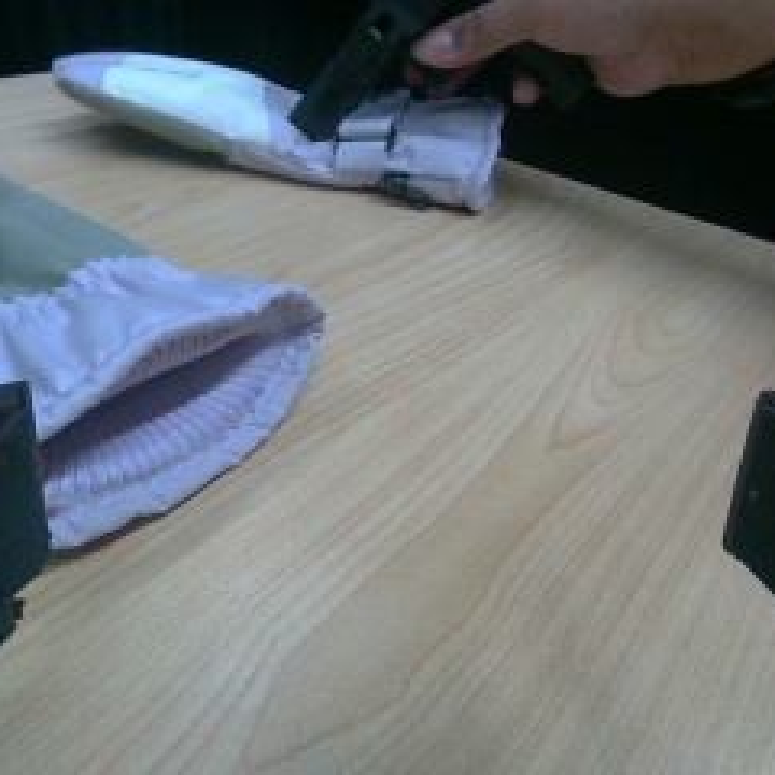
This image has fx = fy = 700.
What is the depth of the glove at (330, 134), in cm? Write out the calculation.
True size ≈ 22.2 cm
Edges: (77, 102), (494, 156)
Size in pixels = √((494 - 77)² + (156 - 102)²) = 420 px
Distance from the camera = focal length × true size / size in pixels = 700 × 22.2 / 420 = 37.0 cm
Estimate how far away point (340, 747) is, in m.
0.131
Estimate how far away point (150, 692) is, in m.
0.136
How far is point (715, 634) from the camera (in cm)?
16.0
